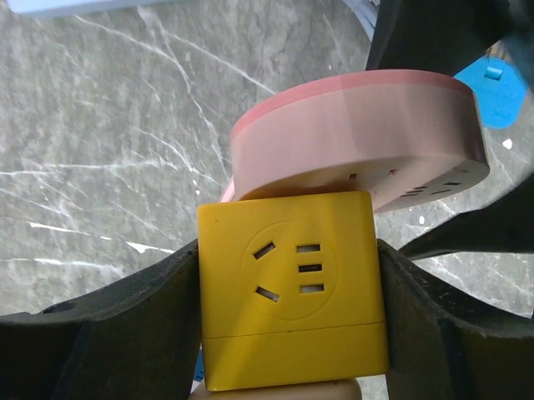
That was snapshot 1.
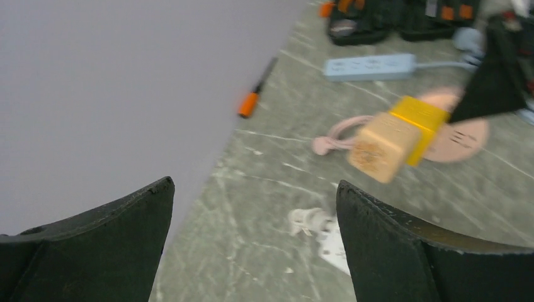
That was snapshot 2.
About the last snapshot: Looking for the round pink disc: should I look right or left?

right

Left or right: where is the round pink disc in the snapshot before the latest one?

right

